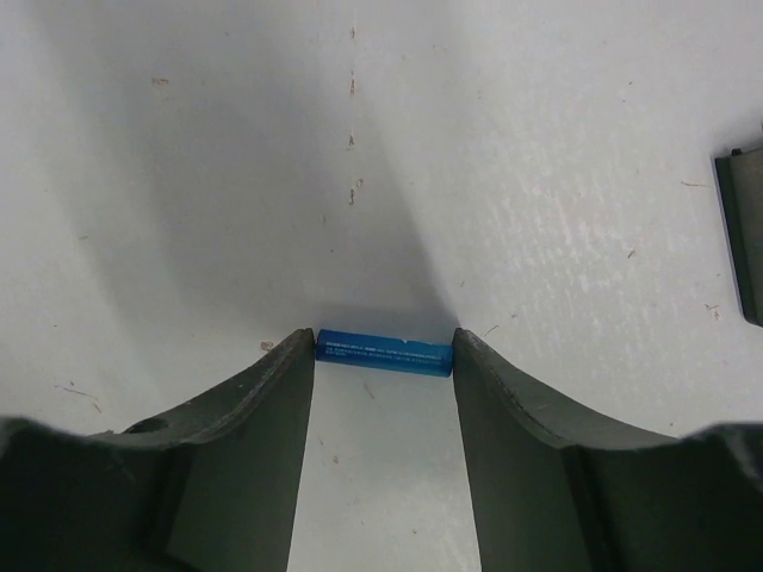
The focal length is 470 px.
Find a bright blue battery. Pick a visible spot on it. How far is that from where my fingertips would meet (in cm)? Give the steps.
Where the fingertips would meet: at (382, 341), depth ≈ 14.9 cm
Bright blue battery: at (361, 350), depth ≈ 14.7 cm
Ahead = object depth − fingertip depth = 14.7 − 14.9 = -0.2 cm
Right of the fingertips ≈ -0.7 cm
Down from the fingertips ≈ 0.3 cm
Total distance = √(ahead² + right² + down²) = √((-0.2)² + (-0.7)² + 0.3²) = 0.8 cm
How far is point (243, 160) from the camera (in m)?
0.142
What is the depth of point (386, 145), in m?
0.140
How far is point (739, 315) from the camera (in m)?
0.149
